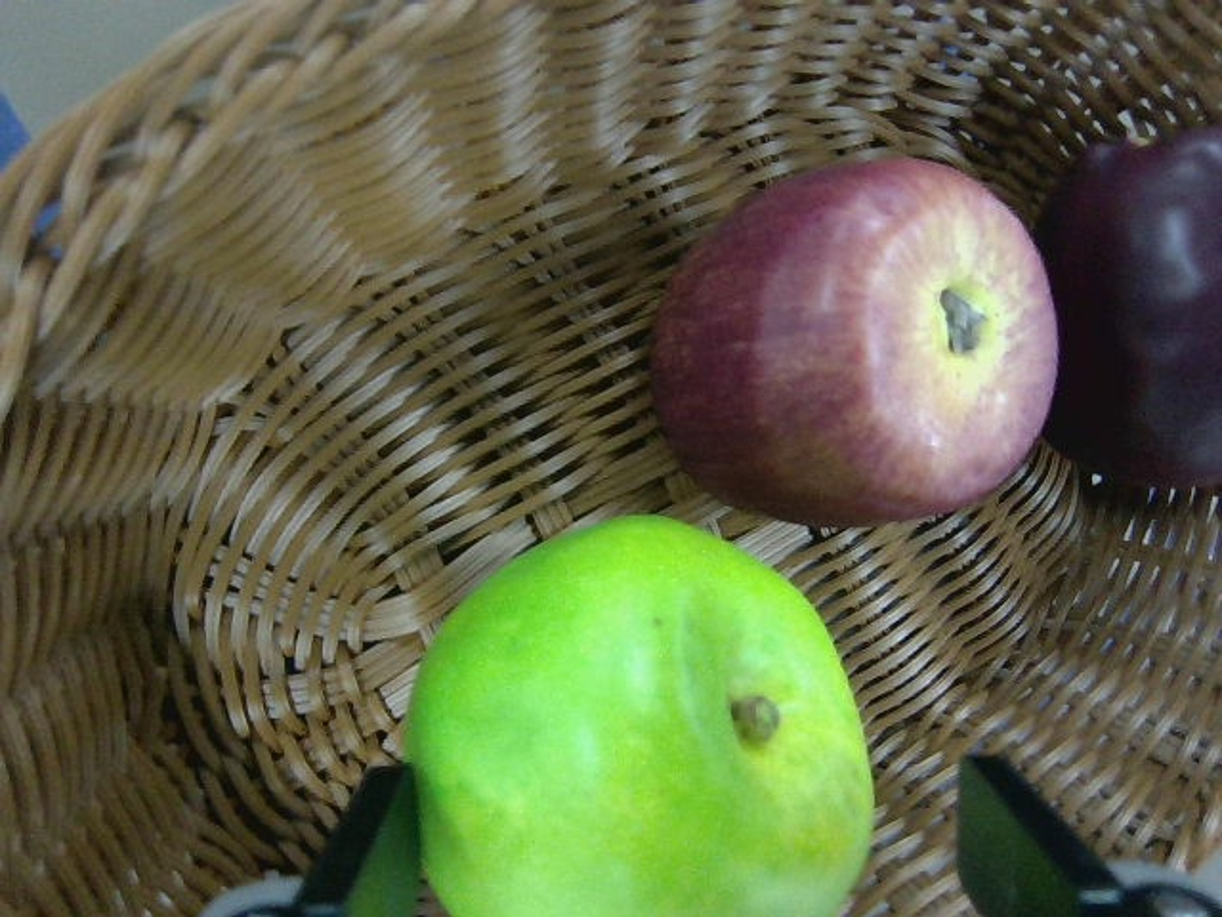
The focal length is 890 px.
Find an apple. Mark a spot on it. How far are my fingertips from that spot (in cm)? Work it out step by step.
Where the fingertips would meet: pixel (680, 778), depth ≈ 16.0 cm
Apple: pixel (638, 744), depth ≈ 12.9 cm
Forward = object depth - fingertip depth = 12.9 - 16.0 = -3.1 cm
Right of the fingertips ≈ -0.8 cm
Down from the fingertips ≈ -1.6 cm
Distance = √(forward² + right² + down²) = √((-3.1)² + (-0.8)² + (-1.6)²) = 3.6 cm
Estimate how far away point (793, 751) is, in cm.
13.7
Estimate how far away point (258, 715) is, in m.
0.18
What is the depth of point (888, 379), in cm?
15.7
